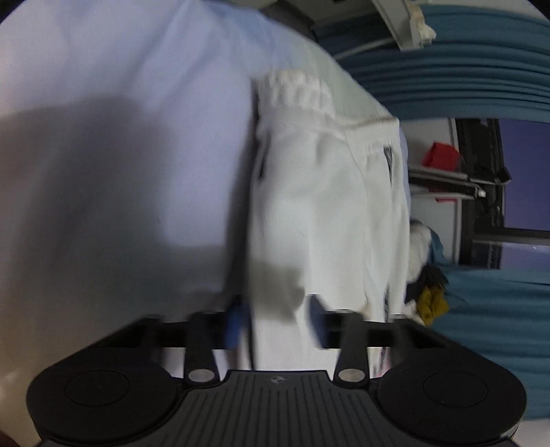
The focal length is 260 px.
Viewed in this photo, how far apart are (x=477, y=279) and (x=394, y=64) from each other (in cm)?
161.5

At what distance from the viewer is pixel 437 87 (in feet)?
4.311

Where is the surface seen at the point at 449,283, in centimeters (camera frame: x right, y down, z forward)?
(118.7, 29.5, 147.9)

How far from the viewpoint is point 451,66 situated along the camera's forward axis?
4.001 feet

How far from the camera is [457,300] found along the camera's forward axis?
4.839ft

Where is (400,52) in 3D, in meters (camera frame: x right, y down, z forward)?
(0.906, -1.368, 1.361)

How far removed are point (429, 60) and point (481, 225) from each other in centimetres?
129.6

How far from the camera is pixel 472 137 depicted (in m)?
1.449

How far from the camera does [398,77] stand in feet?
4.693

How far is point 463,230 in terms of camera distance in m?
1.617

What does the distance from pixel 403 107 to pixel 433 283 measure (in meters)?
1.200

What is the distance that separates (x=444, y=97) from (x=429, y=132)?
0.300 meters

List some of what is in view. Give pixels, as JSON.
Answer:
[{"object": "bed", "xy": [120, 138]}, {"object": "white trousers", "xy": [326, 213]}, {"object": "elastic waistband", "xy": [299, 89]}]

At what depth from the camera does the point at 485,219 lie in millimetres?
1506

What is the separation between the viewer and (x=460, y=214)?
152.4 centimetres
